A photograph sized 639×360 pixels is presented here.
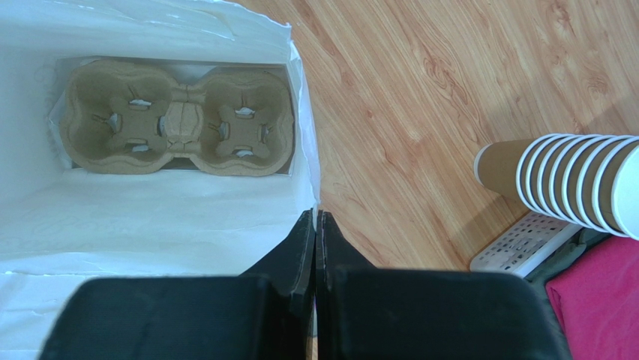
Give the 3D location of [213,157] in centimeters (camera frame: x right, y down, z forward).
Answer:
(-9.4, -1.9, 29.7)

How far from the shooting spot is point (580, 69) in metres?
0.446

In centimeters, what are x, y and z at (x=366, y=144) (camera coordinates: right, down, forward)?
(6.3, -4.1, 40.3)

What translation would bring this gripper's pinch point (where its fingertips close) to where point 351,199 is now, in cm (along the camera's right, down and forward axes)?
(4.6, 1.0, 26.0)

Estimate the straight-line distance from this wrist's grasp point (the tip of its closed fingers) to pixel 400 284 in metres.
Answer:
0.117

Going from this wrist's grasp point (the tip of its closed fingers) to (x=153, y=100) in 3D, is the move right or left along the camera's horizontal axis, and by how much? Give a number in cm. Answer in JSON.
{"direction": "left", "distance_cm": 14.3}

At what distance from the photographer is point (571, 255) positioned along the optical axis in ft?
1.077

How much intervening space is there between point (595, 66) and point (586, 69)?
16 mm

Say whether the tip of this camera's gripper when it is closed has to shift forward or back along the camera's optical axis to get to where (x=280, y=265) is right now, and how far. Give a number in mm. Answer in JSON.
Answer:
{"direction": "back", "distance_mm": 67}

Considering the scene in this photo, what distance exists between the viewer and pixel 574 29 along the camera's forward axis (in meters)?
0.435

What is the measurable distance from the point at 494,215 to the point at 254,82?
380 mm

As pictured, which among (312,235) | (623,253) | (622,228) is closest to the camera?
(312,235)

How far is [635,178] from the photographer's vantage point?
25.6 centimetres

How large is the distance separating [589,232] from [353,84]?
0.990ft

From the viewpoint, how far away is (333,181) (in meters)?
0.402

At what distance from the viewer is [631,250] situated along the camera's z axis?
33.2cm

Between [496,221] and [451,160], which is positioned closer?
[451,160]

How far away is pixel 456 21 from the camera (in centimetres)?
40.1

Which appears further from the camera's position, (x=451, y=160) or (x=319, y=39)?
(x=451, y=160)

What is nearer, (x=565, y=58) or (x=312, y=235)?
(x=312, y=235)

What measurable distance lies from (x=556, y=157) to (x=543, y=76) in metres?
0.191

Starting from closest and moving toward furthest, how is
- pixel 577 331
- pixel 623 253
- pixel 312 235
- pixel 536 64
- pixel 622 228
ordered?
pixel 312 235, pixel 622 228, pixel 623 253, pixel 577 331, pixel 536 64

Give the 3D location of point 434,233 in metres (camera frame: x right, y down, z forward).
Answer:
(0.162, 0.076, 0.440)

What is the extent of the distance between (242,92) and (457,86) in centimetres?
28.6

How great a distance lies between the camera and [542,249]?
347 mm

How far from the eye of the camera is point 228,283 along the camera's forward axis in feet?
0.110

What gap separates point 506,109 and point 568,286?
229 millimetres
